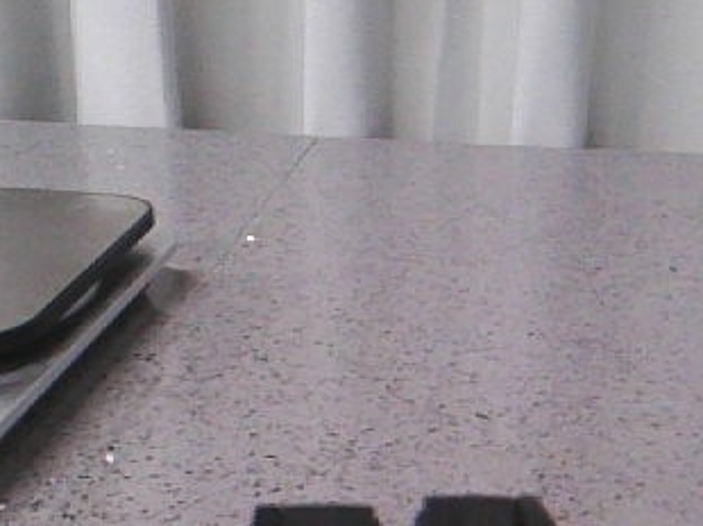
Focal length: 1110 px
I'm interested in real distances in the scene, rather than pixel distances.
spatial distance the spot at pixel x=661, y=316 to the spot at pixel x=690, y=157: 9.9 inches
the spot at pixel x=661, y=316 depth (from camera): 17.6 inches
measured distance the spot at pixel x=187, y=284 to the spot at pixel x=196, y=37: 12.3 inches
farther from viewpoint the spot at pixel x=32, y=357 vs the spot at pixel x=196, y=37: the spot at pixel x=196, y=37
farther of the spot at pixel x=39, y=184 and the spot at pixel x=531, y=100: the spot at pixel x=531, y=100
